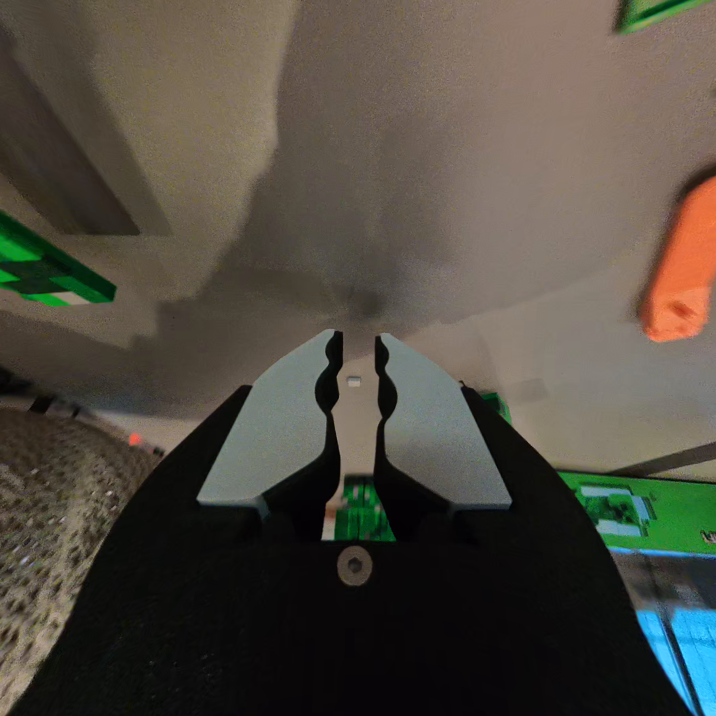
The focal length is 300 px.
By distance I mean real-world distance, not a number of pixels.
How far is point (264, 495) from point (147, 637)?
26 mm

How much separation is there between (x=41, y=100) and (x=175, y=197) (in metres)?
0.034

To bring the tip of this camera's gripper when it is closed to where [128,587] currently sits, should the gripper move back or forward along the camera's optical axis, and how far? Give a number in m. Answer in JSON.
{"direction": "back", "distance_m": 0.094}

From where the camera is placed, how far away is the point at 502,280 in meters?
0.122

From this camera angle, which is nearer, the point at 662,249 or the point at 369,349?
the point at 662,249

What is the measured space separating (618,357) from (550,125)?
0.452 ft

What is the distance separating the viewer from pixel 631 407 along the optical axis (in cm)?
21.2

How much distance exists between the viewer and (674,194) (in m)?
0.089

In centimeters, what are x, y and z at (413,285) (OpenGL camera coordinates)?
(2.4, 3.1, -12.8)

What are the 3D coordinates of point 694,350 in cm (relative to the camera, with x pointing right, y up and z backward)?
(17.1, 0.4, -15.3)

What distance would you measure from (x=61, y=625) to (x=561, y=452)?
1.248ft

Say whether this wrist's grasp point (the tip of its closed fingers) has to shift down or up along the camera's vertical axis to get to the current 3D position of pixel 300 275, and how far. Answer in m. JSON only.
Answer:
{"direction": "up", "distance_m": 0.025}

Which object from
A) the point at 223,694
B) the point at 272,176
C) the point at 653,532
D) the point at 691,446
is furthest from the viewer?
the point at 653,532

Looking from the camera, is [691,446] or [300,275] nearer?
[300,275]

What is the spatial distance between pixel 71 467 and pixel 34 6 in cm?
20.3

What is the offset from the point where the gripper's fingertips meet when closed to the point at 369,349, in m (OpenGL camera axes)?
(0.006, -0.005, -0.028)

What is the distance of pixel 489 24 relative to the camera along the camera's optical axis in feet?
0.205

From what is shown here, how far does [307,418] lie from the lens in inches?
3.24

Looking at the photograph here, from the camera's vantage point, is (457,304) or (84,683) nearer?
(84,683)

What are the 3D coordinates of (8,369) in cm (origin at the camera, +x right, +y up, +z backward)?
(-26.1, -0.9, -22.4)

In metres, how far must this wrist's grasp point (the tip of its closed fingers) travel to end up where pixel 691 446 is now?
0.337

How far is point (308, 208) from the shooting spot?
0.330 ft

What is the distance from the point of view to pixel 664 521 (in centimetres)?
34.1

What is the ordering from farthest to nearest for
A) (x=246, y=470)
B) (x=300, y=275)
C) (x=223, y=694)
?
(x=300, y=275), (x=246, y=470), (x=223, y=694)

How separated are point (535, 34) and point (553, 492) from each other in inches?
3.83

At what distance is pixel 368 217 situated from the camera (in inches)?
4.03

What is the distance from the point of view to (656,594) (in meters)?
2.914
